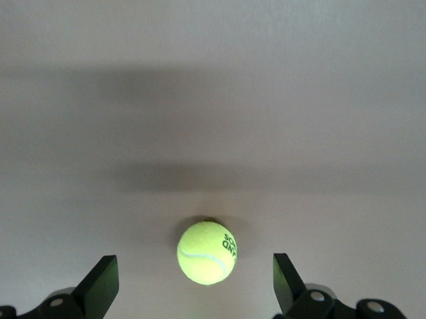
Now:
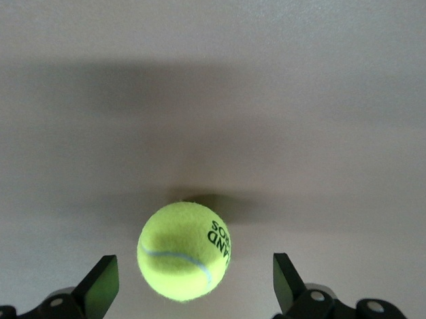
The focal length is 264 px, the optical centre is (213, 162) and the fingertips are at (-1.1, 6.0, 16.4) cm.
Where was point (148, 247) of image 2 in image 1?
[186, 252]
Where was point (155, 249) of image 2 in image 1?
[190, 253]
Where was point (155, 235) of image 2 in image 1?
[190, 244]
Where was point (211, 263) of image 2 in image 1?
[225, 260]
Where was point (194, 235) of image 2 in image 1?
[214, 243]
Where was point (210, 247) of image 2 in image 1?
[224, 250]
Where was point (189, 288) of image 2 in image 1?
[211, 276]
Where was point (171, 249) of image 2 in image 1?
[201, 253]
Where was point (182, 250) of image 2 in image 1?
[207, 253]
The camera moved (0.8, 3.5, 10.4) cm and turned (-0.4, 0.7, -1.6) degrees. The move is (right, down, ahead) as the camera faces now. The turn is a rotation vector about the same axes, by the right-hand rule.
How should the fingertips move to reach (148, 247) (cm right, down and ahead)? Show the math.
In image 1: (186, 252)
Lens distortion: small
Corrected for the turn = (186, 252) rotated by (0.4, -0.7, 1.6) degrees = (180, 249)
Disparity in x = 180 - 148 = 32 px
Pixels from centre = 180 - 213 = -33 px
Depth = (focal length * move right - pixels from centre * move ahead) / disparity = (264 * 0.8 - (-33) * 10.4) / 32 = (211.2 - (-343.2)) / 32 = 554.4 / 32 = 17.3 cm
Right of the camera = (x - centre x) * depth / focal length = (148 - 213) * 17.3 / 264 = -4.3 cm
Down from the camera = (y - centre y) * depth / focal length = (247 - 162) * 17.3 / 264 = 5.6 cm
Offset = (right, down, depth) - fingertips = (-4.3, 5.6, 17.3) - (-1.1, 6.0, 16.4) = (-3.2, -0.4, 0.9) cm
Would the fingertips close on that exact spot? maybe
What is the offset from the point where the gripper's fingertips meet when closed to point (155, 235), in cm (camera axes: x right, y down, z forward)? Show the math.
In image 1: (190, 244)
Lens distortion: small
Corrected for the turn = (190, 244) rotated by (0.4, -0.7, 1.6) degrees = (185, 241)
Disparity in x = 185 - 155 = 30 px
Pixels from centre = 185 - 213 = -28 px
Depth = (focal length * move right - pixels from centre * move ahead) / disparity = (264 * 0.8 - (-28) * 10.4) / 30 = (211.2 - (-291.2)) / 30 = 502.4 / 30 = 16.7 cm
Right of the camera = (x - centre x) * depth / focal length = (155 - 213) * 16.7 / 264 = -3.7 cm
Down from the camera = (y - centre y) * depth / focal length = (235 - 162) * 16.7 / 264 = 4.6 cm
Offset = (right, down, depth) - fingertips = (-3.7, 4.6, 16.7) - (-1.1, 6.0, 16.4) = (-2.6, -1.4, 0.3) cm
Would the fingertips close on that exact spot? maybe
